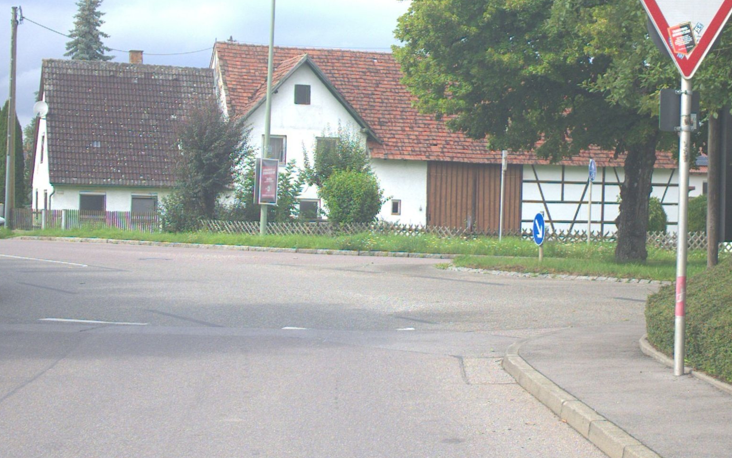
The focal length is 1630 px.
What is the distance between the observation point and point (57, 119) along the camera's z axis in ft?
232

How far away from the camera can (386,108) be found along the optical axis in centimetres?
6977

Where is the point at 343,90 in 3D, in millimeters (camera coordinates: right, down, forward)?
(-929, -5728, 67804)

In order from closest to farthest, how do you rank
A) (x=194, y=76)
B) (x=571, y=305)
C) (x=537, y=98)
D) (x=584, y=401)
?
1. (x=584, y=401)
2. (x=571, y=305)
3. (x=537, y=98)
4. (x=194, y=76)

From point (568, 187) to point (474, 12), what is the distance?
4219 centimetres

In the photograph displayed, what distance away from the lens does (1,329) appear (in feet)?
58.4

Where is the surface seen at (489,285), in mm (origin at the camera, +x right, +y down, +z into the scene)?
(1954, 886, 25724)

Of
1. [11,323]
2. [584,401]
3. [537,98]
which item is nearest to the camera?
[584,401]

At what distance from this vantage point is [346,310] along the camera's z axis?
20506 millimetres

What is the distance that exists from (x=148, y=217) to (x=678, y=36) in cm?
4393

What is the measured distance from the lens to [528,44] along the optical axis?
2937 centimetres

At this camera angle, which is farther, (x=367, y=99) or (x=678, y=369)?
(x=367, y=99)

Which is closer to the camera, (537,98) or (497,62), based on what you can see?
(497,62)

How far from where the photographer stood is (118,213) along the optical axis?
56.1 meters

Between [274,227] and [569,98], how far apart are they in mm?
20798

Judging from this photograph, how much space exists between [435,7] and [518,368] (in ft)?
53.5

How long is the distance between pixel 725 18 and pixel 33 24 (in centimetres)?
5049

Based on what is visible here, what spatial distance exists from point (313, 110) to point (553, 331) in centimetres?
5023

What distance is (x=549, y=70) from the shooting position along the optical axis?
95.3 ft

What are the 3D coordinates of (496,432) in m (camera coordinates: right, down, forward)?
(0.84, 1.30, 10.49)

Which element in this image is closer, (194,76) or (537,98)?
(537,98)

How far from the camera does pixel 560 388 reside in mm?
11953

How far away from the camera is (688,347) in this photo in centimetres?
1253
